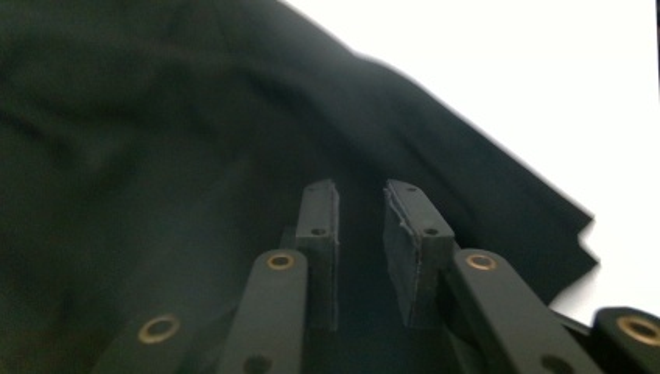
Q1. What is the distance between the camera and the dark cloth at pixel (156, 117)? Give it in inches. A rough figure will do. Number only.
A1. 7

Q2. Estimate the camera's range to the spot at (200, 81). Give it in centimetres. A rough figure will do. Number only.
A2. 17

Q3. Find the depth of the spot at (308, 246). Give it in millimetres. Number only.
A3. 76

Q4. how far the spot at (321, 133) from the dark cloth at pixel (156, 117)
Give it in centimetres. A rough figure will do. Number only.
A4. 8

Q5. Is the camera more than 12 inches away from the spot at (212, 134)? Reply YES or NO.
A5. NO

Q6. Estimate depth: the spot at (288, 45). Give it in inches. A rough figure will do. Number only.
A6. 7

